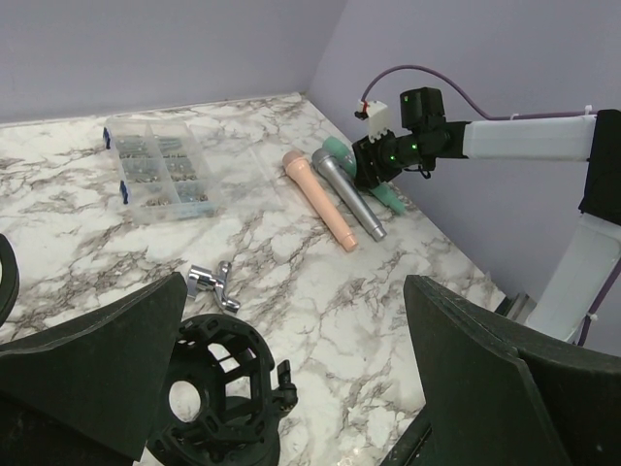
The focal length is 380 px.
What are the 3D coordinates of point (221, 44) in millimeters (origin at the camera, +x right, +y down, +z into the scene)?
(-179, -378, 738)

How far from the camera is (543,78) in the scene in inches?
27.16

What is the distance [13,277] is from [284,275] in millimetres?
348

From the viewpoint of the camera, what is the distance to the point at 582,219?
46.7 centimetres

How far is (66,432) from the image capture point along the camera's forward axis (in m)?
0.077

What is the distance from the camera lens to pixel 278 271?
611 millimetres

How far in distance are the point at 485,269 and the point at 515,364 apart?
0.892m

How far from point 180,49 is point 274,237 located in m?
0.384

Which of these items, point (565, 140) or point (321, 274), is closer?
point (565, 140)

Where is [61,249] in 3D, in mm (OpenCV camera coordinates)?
(-325, 16, 486)

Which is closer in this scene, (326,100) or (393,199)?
(393,199)

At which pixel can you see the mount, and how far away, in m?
[219, 398], 0.291 m

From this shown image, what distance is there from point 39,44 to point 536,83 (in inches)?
32.29

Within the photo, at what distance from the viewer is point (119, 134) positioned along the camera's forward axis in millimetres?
610

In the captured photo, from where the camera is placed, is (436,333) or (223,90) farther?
(223,90)

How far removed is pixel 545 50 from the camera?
674 mm

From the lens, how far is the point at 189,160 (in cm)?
67.4

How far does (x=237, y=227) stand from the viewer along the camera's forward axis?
2.070 feet
